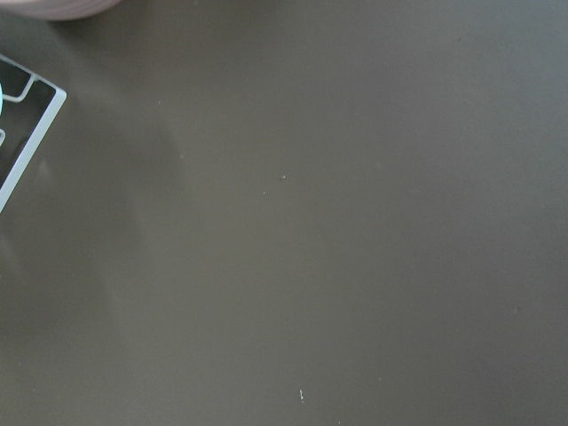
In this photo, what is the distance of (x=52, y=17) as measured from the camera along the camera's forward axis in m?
0.292

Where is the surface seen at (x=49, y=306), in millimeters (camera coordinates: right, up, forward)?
(-202, -78, 354)

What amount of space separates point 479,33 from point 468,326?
0.251 metres

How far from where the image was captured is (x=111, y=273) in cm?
35.4

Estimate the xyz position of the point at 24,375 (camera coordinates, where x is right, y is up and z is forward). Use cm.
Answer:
(-22.4, -13.8, 35.4)

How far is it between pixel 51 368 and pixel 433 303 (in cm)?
33.3

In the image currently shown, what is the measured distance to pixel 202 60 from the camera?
0.353m

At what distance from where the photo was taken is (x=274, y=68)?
1.159ft

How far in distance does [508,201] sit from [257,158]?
218mm

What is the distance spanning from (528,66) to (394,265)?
0.207 metres

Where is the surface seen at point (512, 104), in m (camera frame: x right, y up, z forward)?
(0.196, 0.095, 0.353)

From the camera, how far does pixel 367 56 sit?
13.92 inches

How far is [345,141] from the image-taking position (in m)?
0.354

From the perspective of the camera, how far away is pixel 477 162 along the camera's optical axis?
0.353 meters

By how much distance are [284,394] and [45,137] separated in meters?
0.300

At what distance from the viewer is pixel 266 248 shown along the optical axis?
35.3cm

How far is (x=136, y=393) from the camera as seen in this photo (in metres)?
0.354

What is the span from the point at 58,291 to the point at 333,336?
23.9 cm
